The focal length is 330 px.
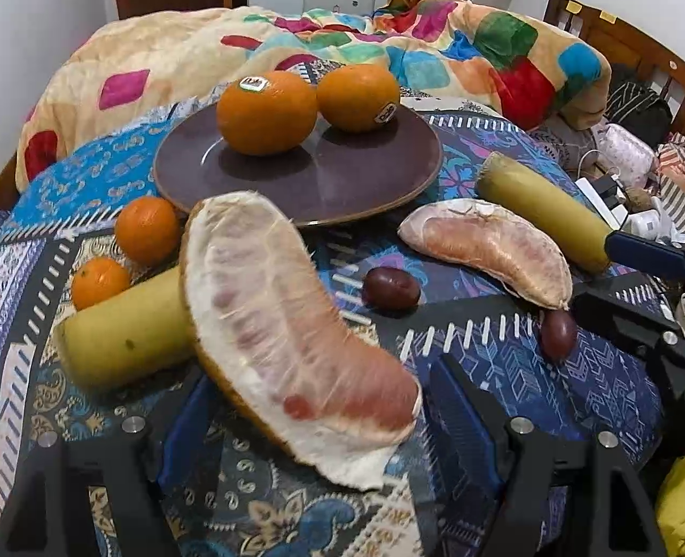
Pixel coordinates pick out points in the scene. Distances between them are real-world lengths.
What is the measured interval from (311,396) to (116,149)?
26.9 centimetres

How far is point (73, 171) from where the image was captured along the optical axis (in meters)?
0.205

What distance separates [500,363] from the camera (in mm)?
134

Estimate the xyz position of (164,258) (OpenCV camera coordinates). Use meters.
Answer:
(-0.095, -0.010, 0.158)

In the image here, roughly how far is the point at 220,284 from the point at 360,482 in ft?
0.265

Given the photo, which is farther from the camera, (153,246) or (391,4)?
(391,4)

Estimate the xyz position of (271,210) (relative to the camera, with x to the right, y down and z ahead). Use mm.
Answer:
(-26, -25, 118)

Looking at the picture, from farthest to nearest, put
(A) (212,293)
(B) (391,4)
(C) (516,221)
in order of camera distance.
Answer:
1. (B) (391,4)
2. (C) (516,221)
3. (A) (212,293)

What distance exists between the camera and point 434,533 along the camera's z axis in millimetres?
88

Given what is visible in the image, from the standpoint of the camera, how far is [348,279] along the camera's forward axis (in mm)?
158

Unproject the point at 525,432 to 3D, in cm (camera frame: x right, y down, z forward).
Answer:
(4.8, 4.0, 6.9)

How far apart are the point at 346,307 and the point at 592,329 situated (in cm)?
11.2

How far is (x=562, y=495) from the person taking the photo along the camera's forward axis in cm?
9.3

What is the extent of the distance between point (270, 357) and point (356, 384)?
3.1 cm

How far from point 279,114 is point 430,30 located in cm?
79.2

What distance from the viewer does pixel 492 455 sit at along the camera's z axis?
66mm

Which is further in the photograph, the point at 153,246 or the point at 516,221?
the point at 516,221

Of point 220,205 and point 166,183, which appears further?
point 166,183

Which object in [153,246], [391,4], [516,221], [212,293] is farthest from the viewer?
[391,4]

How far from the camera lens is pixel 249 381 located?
0.290 feet

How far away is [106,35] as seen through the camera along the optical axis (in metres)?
0.409

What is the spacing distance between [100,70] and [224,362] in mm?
650

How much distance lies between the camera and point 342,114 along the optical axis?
21.1cm
